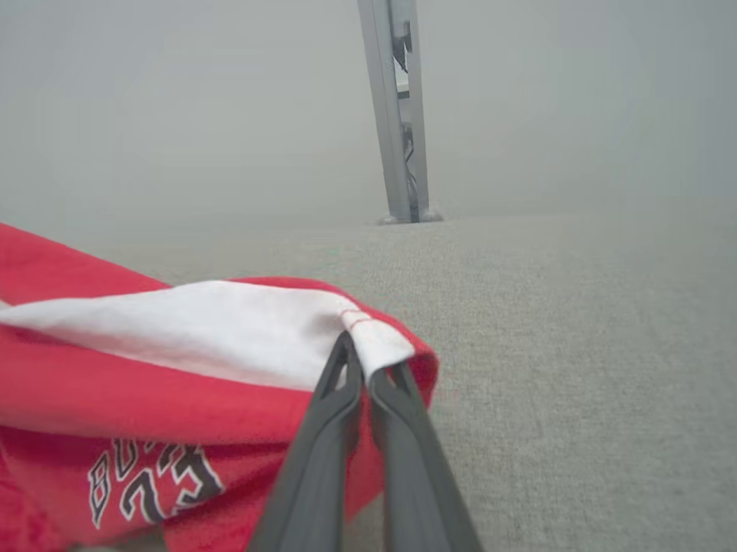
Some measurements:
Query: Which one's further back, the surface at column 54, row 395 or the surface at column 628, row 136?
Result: It would be the surface at column 628, row 136.
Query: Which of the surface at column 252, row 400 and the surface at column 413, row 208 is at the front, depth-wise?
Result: The nearer one is the surface at column 252, row 400.
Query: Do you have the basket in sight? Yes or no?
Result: No
